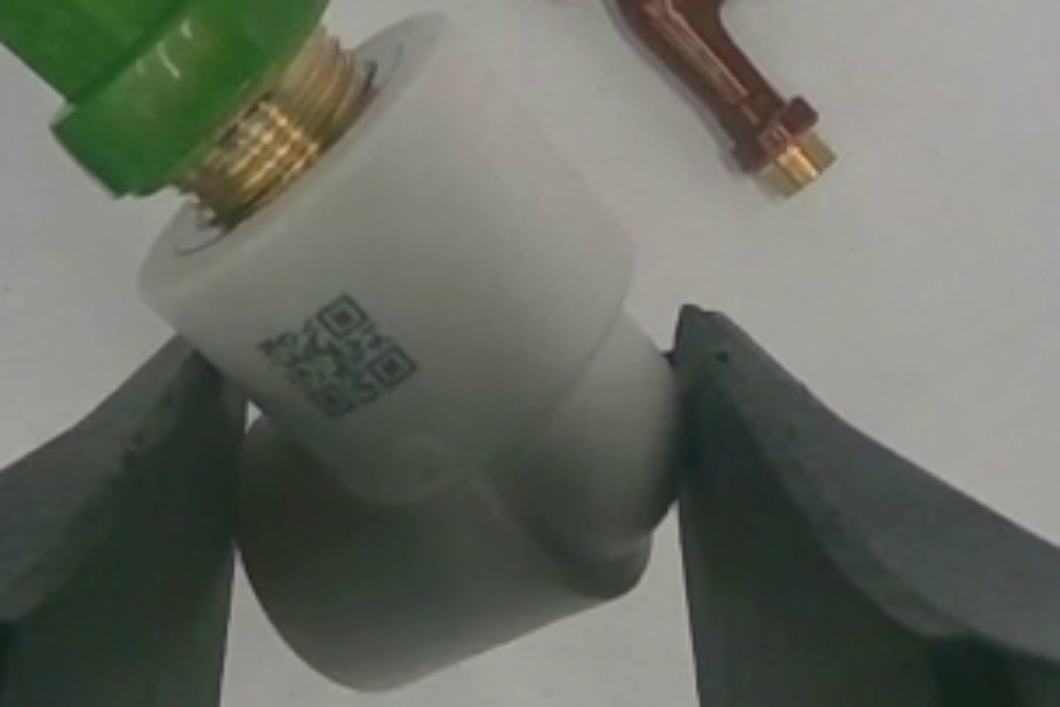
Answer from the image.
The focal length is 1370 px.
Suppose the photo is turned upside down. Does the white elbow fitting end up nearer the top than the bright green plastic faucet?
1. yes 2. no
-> 1
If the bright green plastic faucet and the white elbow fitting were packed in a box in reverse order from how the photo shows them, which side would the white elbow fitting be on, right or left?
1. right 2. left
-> 2
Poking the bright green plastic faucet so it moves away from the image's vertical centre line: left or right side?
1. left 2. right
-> 2
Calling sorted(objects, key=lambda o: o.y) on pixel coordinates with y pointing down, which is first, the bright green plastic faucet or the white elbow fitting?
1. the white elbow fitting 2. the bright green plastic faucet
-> 2
